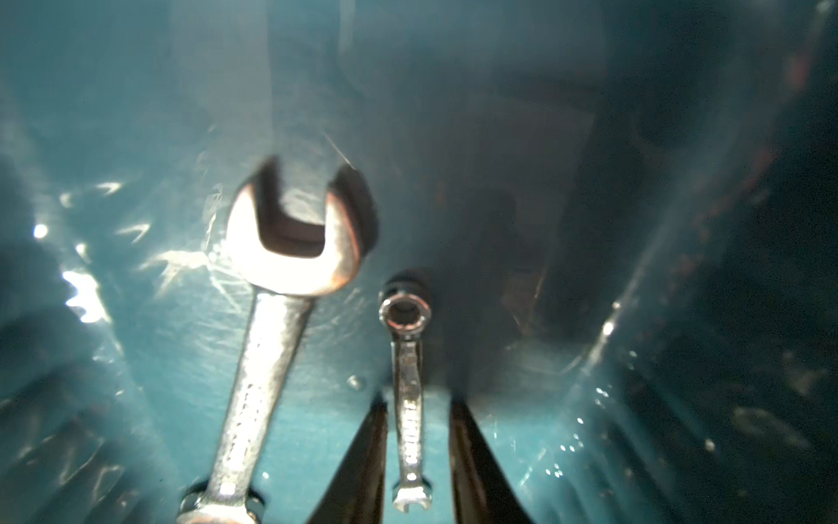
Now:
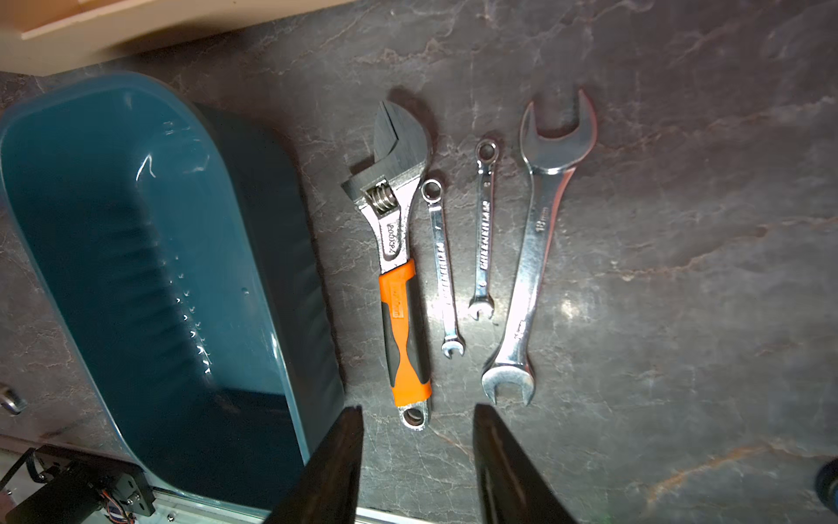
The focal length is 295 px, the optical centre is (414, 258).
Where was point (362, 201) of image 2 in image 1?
out of view
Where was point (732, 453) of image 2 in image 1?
out of view
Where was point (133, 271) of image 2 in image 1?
out of view
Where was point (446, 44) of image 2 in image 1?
out of view
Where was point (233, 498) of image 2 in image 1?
out of view
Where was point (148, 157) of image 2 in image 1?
out of view
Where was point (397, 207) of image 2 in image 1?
out of view
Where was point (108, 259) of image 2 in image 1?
out of view
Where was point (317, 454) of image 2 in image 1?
on the gripper
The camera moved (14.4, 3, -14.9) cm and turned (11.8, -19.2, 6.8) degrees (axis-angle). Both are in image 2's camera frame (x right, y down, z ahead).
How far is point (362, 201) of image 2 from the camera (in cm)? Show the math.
In image 1: out of view, so can't triangulate
Depth by eye ≈ 17.2 cm
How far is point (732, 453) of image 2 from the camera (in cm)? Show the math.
In image 1: out of view, so can't triangulate
Depth by eye ≈ 17.2 cm
